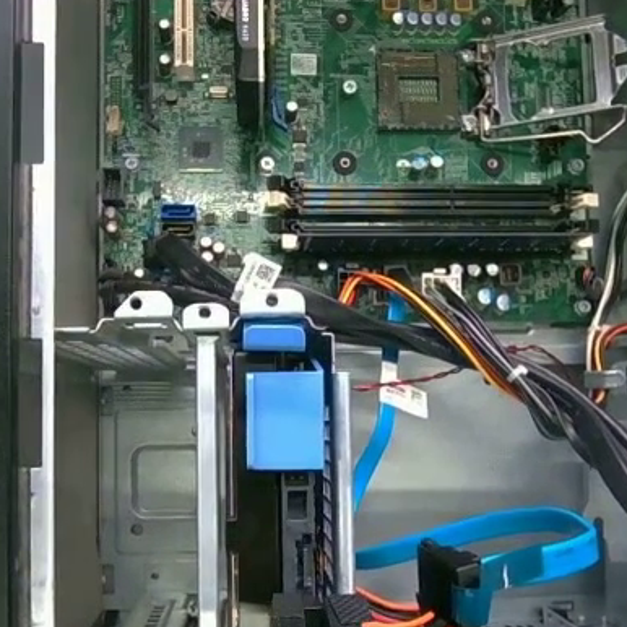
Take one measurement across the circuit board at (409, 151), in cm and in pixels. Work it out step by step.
Actual span ~ 24.4 cm
Edge pixels: (101, 151), (585, 151)
Span in the image = 585 - 101 = 484 px
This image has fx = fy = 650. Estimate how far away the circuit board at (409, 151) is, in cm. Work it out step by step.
Distance = focal length * actual span / span in the image = 650 * 24.4 / 484 = 32.8 cm
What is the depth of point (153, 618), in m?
0.290
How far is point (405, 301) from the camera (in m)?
0.278
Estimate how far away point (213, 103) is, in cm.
32.4
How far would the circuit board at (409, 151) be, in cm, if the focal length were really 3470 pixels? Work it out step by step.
Distance = focal length * actual span / span in the image = 3470 * 24.4 / 484 = 174.9 cm
